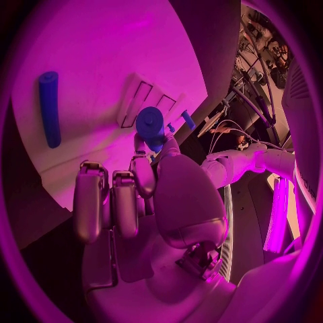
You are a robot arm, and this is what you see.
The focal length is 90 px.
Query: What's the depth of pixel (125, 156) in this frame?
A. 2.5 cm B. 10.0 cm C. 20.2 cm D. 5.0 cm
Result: C.
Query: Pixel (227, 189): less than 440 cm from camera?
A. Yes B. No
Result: A.
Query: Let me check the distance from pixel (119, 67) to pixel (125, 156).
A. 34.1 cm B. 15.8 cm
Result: B.
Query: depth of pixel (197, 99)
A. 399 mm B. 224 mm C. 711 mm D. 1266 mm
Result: B.
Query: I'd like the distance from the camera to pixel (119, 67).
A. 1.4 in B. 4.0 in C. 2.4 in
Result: C.
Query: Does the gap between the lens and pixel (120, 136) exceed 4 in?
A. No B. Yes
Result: B.
